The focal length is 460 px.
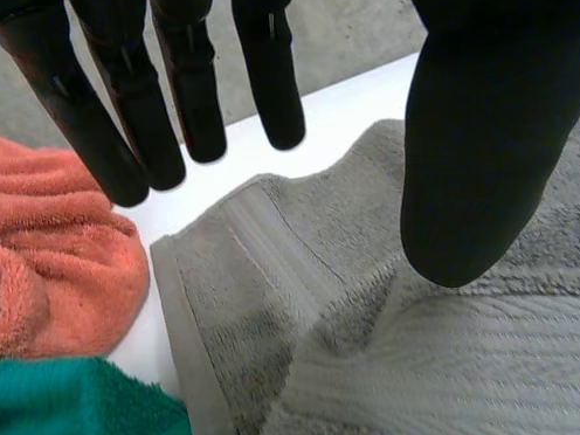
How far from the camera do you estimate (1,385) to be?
187mm

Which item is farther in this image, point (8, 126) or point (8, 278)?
point (8, 126)

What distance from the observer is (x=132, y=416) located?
181mm

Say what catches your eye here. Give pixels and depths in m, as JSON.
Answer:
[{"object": "teal cloth", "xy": [16, 432], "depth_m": 0.192}]

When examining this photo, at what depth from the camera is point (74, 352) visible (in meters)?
0.236

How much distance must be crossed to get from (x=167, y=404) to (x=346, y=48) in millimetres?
571

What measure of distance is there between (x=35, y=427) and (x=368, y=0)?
614 millimetres

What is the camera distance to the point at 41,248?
0.888 feet

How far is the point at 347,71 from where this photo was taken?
671 mm

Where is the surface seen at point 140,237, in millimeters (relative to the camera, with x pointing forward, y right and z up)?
(368, -122, -17)

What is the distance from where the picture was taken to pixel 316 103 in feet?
1.889

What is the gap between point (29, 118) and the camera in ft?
1.753

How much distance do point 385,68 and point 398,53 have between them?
5.4cm

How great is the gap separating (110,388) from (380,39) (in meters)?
0.605

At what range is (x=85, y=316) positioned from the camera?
25.9 centimetres

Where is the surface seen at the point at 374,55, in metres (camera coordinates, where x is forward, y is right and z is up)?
(0.670, 0.119, 0.229)

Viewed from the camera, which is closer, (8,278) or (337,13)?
(8,278)
